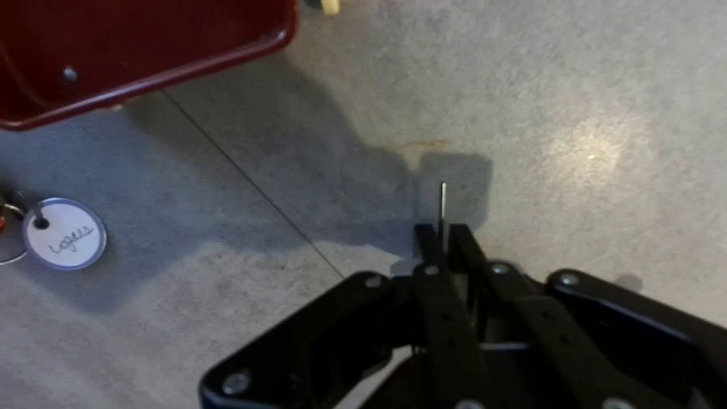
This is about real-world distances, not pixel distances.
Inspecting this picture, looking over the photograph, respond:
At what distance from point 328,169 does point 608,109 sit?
0.360ft

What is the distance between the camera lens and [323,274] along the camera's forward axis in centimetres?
18.8

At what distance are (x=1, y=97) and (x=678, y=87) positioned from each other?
0.227 metres

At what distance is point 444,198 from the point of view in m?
0.172

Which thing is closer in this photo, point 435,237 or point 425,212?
point 435,237

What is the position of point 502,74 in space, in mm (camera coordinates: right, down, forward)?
(50, -49, 154)

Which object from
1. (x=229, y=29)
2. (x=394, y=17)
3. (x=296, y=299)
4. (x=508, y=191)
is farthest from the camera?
(x=296, y=299)

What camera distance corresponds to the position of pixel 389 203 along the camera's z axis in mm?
174

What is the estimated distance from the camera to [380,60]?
0.154m

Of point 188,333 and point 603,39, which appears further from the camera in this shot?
point 188,333

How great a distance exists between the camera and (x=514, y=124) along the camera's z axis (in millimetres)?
161

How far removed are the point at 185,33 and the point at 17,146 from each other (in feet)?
0.329

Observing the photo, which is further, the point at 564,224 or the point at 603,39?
the point at 564,224

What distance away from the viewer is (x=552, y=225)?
0.176 metres

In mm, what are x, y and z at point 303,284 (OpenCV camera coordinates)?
(-29, 35, 190)

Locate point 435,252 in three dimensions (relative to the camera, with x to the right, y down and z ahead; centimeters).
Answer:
(2.3, 1.5, 14.1)

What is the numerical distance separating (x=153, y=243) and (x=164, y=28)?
0.316ft

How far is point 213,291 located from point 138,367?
0.206 ft

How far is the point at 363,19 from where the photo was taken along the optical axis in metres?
0.149

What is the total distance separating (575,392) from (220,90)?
14.8cm

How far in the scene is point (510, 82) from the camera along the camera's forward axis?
0.508 feet

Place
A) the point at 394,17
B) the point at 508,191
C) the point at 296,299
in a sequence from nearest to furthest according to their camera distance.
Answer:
1. the point at 394,17
2. the point at 508,191
3. the point at 296,299

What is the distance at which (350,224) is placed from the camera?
0.584ft
